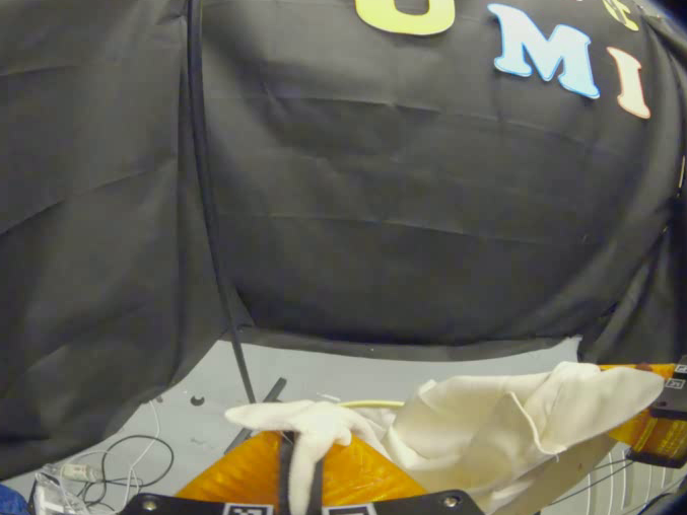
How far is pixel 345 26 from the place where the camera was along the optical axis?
54.3 centimetres

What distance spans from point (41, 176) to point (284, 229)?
635 mm

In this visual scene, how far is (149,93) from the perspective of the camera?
61.9 cm

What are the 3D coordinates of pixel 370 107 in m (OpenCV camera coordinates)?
(0.071, -0.376, 0.652)

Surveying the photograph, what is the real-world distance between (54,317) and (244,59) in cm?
84.6

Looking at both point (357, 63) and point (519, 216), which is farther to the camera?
point (519, 216)

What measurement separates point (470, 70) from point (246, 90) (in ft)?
1.68

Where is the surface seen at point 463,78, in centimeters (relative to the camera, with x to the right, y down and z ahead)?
(28.3, -44.9, 58.7)

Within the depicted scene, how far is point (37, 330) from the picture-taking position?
0.50 m

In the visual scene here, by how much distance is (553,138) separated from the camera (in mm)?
651

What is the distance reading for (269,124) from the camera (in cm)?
67.6

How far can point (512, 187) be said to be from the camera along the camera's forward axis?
2.453ft

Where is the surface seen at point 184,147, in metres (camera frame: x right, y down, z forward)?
(-0.412, -0.339, 0.740)

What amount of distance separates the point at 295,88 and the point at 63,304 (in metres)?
0.82

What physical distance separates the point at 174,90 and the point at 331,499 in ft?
3.15

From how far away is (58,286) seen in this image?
0.55 metres

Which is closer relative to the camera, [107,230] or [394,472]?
[394,472]

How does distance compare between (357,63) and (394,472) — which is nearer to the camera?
(394,472)

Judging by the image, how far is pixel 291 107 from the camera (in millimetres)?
655

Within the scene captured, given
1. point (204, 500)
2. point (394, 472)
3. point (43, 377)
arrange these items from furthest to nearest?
point (43, 377)
point (394, 472)
point (204, 500)

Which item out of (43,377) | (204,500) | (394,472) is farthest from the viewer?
(43,377)

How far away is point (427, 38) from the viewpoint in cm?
54.2

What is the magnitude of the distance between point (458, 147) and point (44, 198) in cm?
95.6
